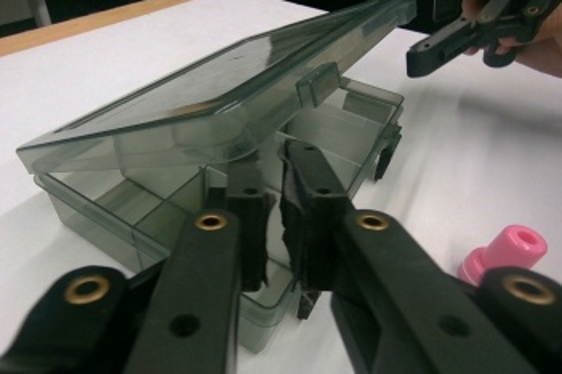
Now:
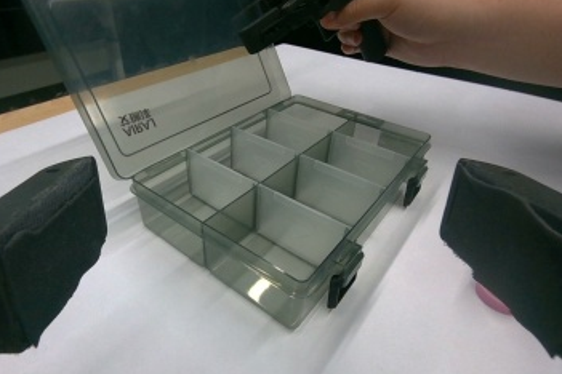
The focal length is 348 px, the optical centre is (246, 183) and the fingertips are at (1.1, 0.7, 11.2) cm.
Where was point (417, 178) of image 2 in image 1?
[390, 148]
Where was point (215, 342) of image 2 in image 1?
out of view
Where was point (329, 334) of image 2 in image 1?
[301, 351]
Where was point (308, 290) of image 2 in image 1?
[274, 316]
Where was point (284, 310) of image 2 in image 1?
[248, 337]
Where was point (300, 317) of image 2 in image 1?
[265, 340]
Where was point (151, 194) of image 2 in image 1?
[63, 188]
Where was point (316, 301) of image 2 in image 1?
[283, 316]
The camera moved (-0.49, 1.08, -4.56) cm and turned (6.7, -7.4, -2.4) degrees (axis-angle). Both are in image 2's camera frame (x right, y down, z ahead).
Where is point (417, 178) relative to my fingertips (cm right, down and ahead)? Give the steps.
In image 1: (390, 148)
Lens distortion: small
Corrected for the turn = (390, 148) rotated by (-6.7, 7.4, 2.4) degrees = (446, 195)
Disparity in x = 446 − 417 = 29 px
Pixels from centre = 446 − 246 = 200 px
Depth = (focal length × move right − pixels from centre × move ahead) ÷ disparity = (348 × (-0.49) − 200 × (-4.56)) ÷ 29 = (-170.52 − (-912)) ÷ 29 = 741.48 ÷ 29 = 25.6 cm
Right of the camera = (x − centre x) × depth ÷ focal length = (417 − 246) × 25.6 ÷ 348 = 12.6 cm
Down from the camera = (y − centre y) × depth ÷ focal length = (178 − 183) × 25.6 ÷ 348 = -0.4 cm
Offset = (right, down, depth) − fingertips = (12.6, -0.4, 25.6) − (1.1, 0.7, 11.2) = (11.5, -1.1, 14.4) cm
Between the fingers? no
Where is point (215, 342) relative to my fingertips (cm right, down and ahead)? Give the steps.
In image 1: out of view, so can't triangulate
Depth by eye ≈ 17.2 cm
Right of the camera ≈ -1.6 cm
Down from the camera ≈ 8.0 cm
Offset = (right, down, depth) − fingertips = (-1.6, 8.0, 17.2) − (1.1, 0.7, 11.2) = (-2.7, 7.3, 6.0) cm
Between the fingers? no
